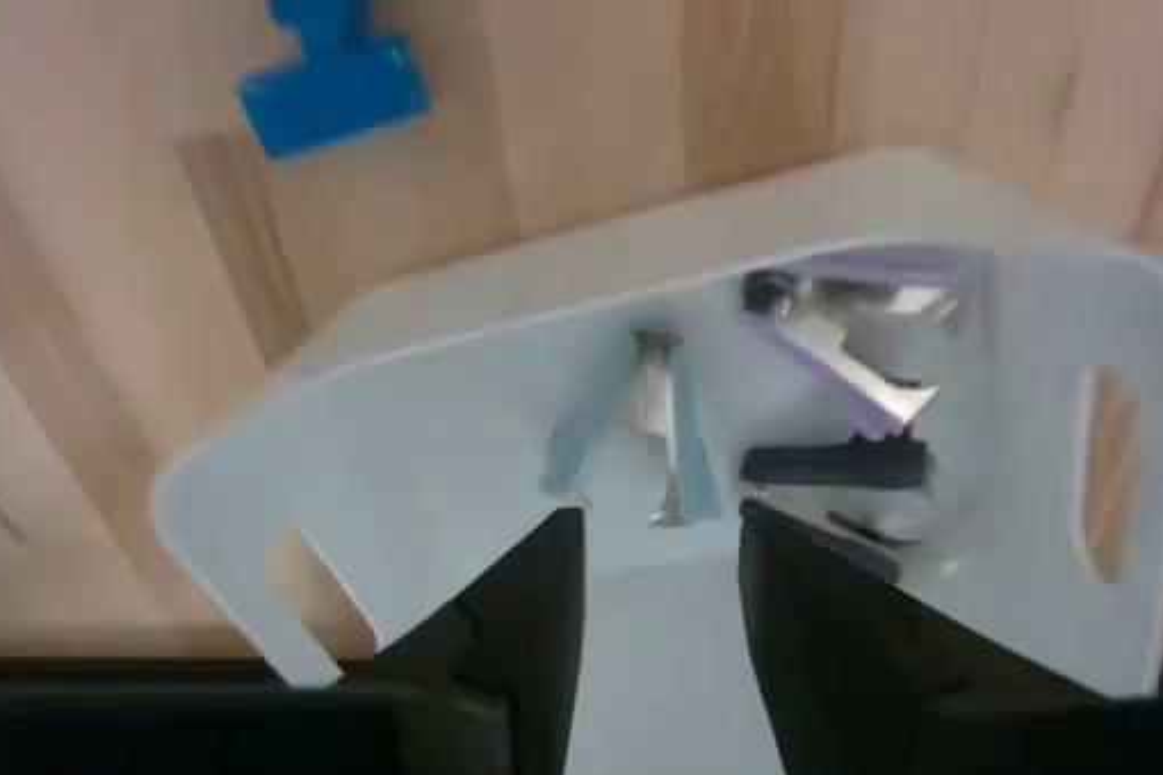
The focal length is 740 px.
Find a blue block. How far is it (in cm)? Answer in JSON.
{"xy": [352, 92], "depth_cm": 16.2}
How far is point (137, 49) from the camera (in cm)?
17.7
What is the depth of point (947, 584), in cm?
21.9
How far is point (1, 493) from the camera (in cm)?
27.1
